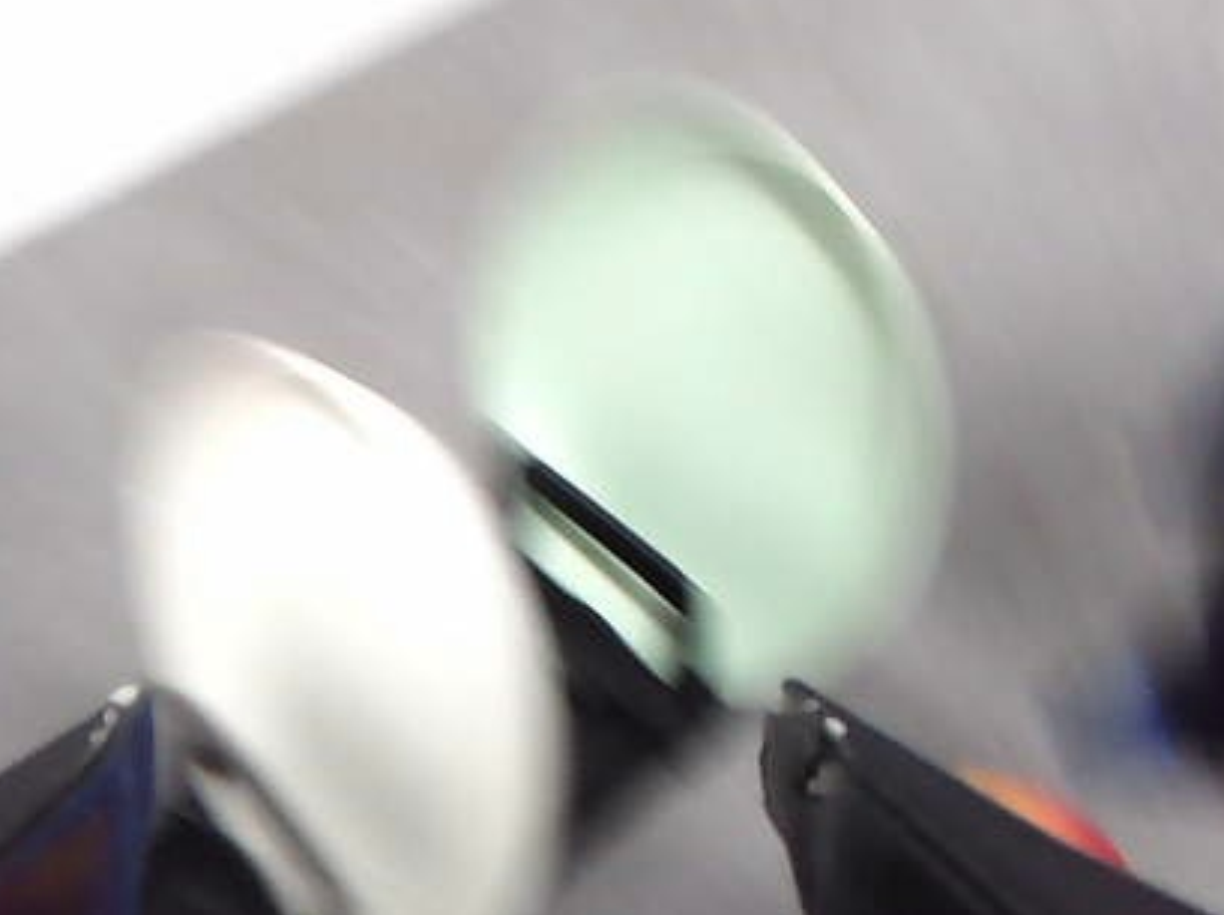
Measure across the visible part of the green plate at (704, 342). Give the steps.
True size ≈ 14.0 cm
Edges: (589, 496), (888, 246)
Size in the image = sqrt((888 - 589)^2 + (496 - 246)^2) = 390 px
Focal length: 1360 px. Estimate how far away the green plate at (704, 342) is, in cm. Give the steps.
Depth = focal length * true size / size in the image = 1360 * 14.0 / 390 = 48.8 cm
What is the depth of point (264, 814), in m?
0.48
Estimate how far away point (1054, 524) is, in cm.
53.8
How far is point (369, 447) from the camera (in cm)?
41.0
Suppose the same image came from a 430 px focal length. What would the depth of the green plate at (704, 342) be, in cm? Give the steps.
Depth = focal length * true size / size in the image = 430 * 14.0 / 390 = 15.4 cm
